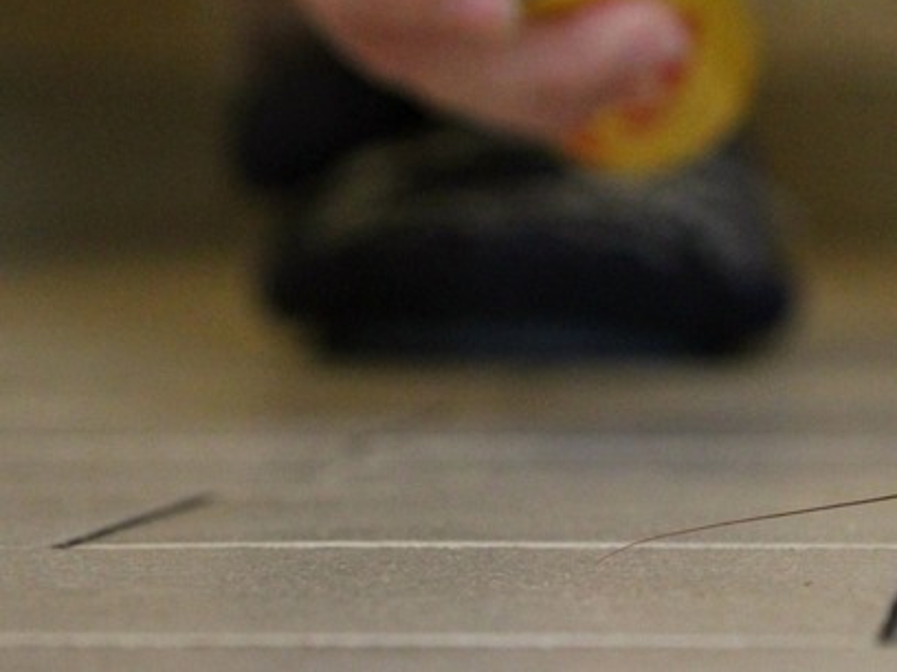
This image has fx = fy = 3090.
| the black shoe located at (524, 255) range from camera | 69.0 cm. |
